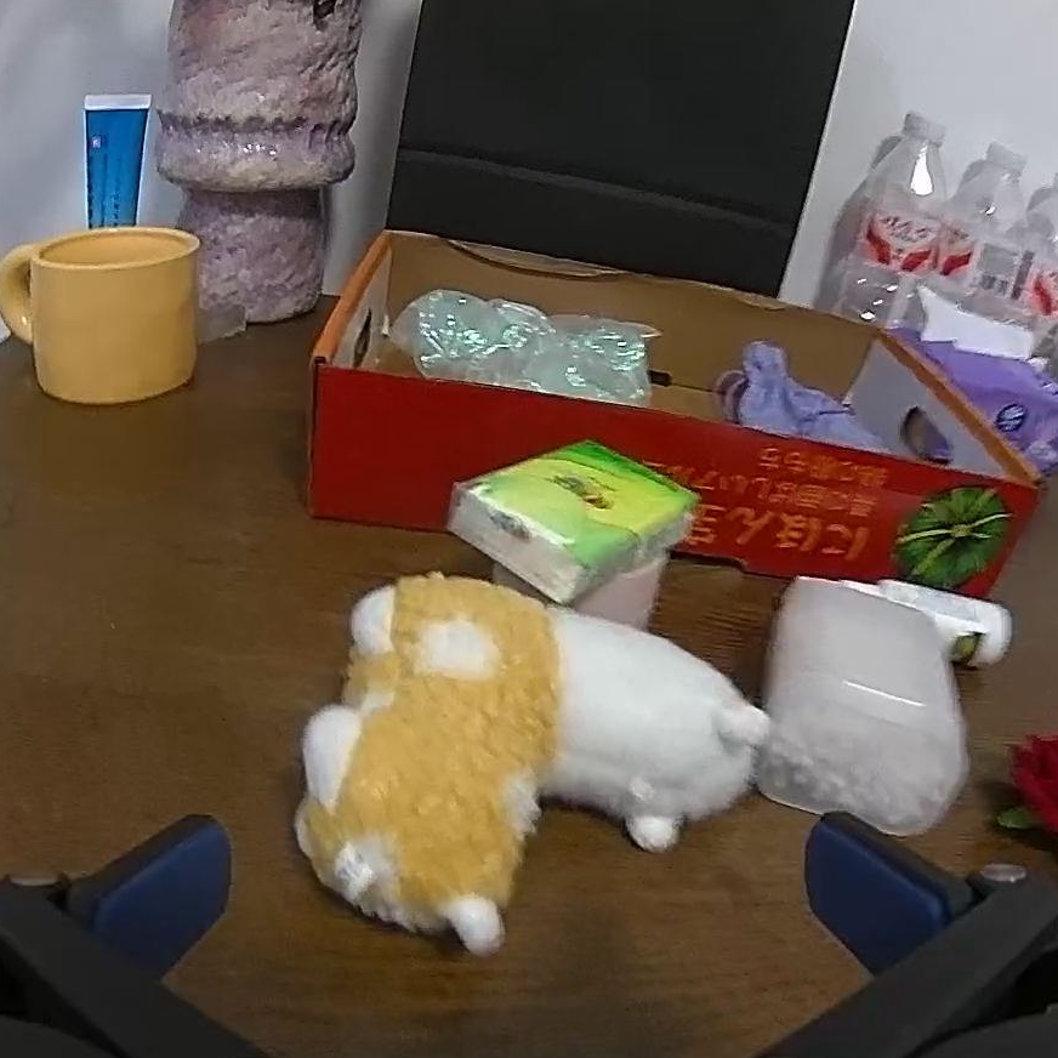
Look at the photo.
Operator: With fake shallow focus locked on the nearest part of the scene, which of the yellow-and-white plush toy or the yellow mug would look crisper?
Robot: The yellow-and-white plush toy
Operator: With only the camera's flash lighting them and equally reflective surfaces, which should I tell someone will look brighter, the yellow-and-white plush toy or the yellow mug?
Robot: The yellow-and-white plush toy
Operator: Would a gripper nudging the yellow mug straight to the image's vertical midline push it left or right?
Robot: Right
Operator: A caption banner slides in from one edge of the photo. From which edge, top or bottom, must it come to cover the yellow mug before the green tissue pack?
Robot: Top
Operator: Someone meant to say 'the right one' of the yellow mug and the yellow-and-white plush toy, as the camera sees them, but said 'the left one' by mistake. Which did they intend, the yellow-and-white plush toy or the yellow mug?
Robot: The yellow-and-white plush toy
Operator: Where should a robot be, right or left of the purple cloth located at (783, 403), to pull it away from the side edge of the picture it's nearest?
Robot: Left
